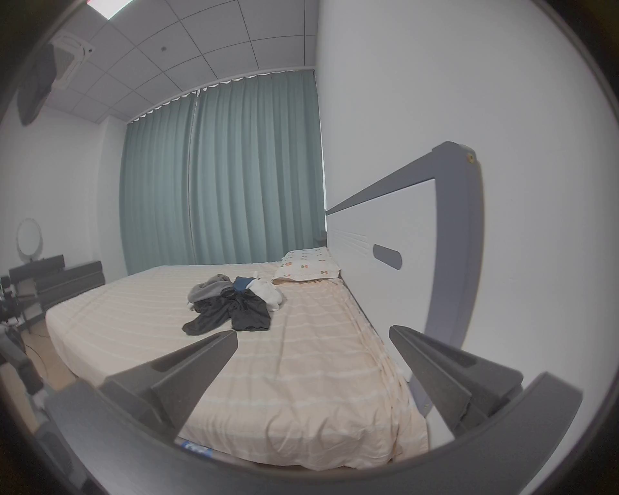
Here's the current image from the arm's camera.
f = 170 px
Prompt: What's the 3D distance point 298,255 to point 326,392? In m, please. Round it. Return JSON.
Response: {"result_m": 1.1}

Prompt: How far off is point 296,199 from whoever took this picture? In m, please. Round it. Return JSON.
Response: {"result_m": 1.9}

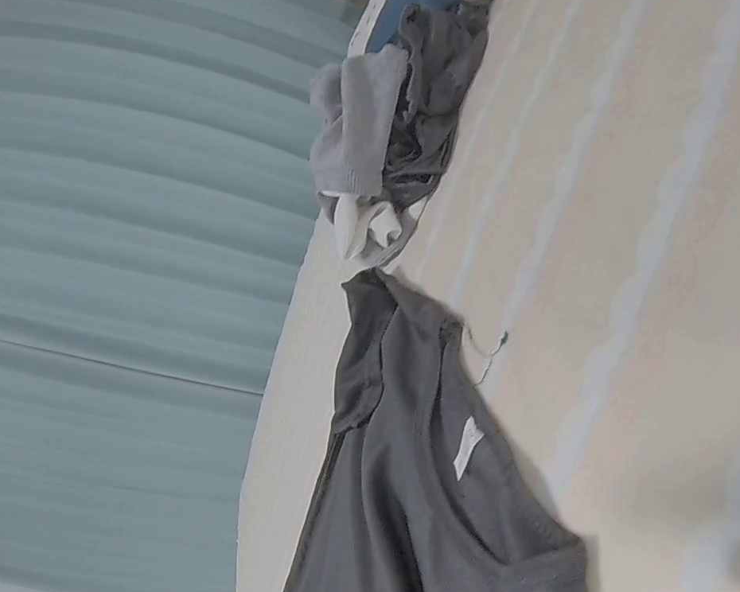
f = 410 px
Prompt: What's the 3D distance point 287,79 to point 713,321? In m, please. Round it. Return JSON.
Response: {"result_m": 1.7}

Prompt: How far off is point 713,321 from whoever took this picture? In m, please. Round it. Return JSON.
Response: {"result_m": 0.1}

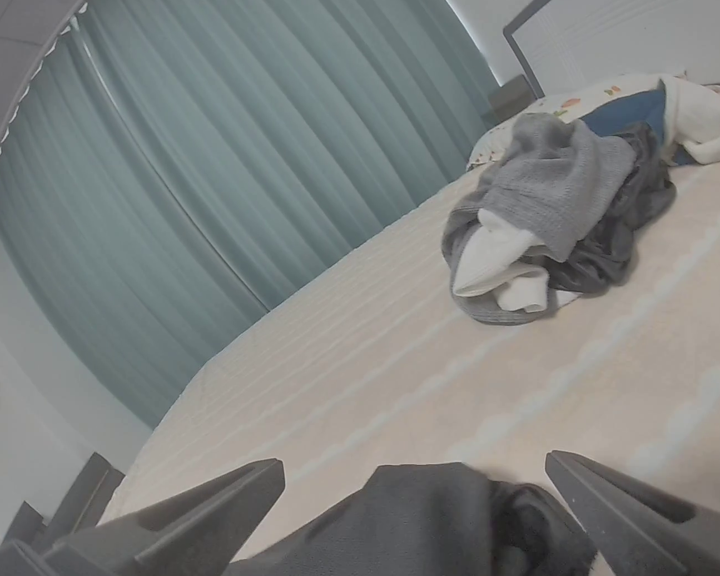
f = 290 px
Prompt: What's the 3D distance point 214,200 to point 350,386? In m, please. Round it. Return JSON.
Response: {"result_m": 1.5}

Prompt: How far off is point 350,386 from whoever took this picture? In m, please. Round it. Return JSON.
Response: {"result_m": 0.3}

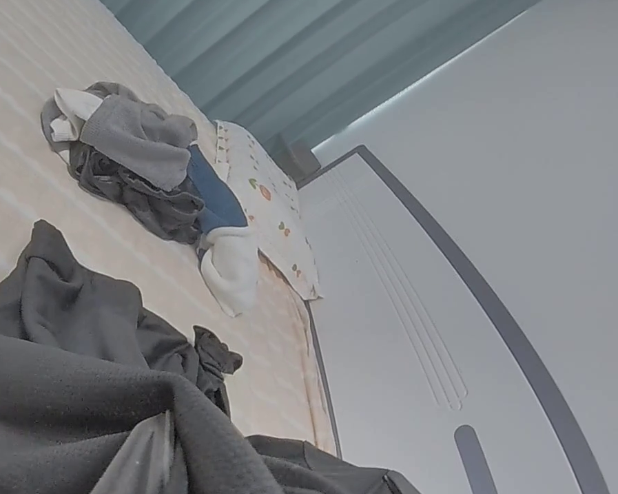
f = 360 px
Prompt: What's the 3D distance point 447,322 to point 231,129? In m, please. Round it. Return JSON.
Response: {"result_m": 1.0}

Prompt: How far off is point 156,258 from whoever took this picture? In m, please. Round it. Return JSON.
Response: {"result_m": 0.5}

